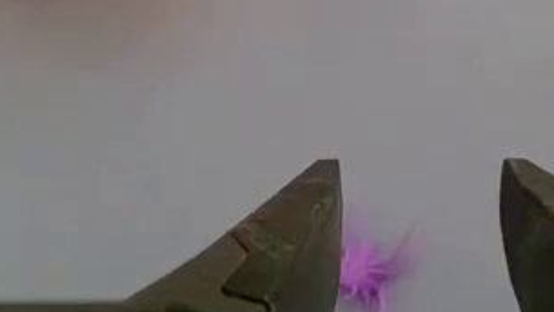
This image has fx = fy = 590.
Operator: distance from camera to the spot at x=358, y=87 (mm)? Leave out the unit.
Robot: 200
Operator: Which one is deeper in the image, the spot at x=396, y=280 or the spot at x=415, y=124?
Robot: spot at x=415, y=124
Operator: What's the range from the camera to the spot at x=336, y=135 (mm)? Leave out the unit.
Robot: 191
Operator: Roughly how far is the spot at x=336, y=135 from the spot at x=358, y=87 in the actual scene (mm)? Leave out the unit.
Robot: 21
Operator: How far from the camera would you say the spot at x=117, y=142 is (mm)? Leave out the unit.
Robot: 197
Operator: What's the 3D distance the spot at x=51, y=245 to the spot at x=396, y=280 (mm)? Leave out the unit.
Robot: 98
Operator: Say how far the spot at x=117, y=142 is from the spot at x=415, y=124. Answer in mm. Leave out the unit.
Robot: 96
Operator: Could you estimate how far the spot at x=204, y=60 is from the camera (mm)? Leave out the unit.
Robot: 212
